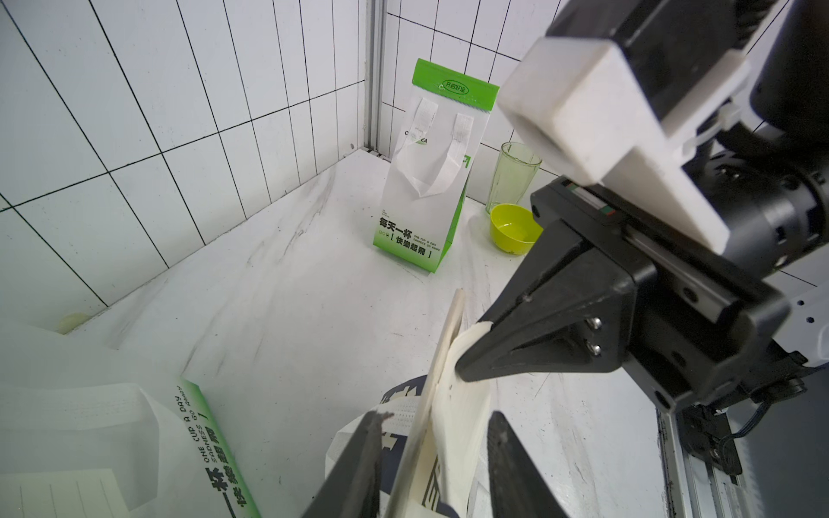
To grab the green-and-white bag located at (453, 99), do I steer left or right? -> right
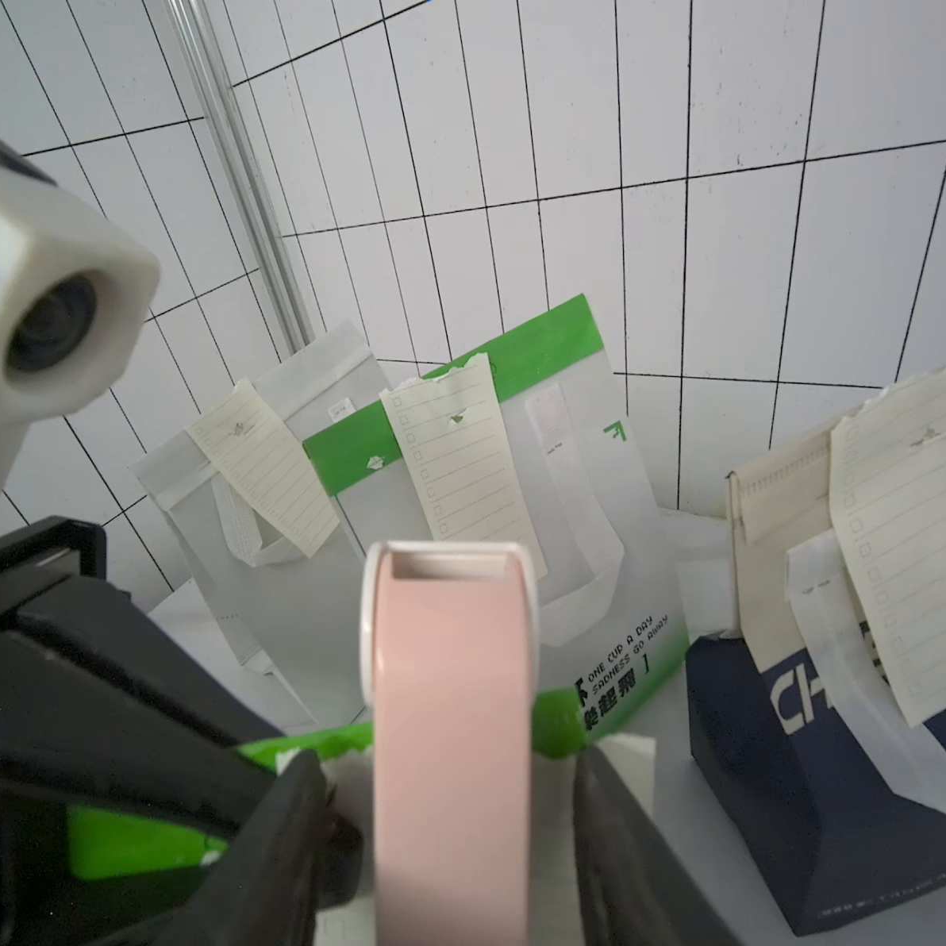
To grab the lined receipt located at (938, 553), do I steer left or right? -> right
